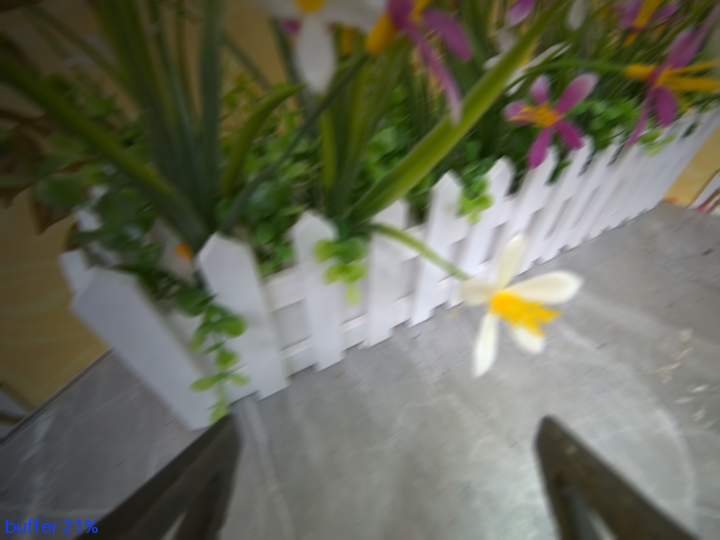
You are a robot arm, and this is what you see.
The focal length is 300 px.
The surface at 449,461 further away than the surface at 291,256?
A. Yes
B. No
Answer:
A
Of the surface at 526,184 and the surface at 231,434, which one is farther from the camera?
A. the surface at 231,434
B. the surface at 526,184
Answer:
B
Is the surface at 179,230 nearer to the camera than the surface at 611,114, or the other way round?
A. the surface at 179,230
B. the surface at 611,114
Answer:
A
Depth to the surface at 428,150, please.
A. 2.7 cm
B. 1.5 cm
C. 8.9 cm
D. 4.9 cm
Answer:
C
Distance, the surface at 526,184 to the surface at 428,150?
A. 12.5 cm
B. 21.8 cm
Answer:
A
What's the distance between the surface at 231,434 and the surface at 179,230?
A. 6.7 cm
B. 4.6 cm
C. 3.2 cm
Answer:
A
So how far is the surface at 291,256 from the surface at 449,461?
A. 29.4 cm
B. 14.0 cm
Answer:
B
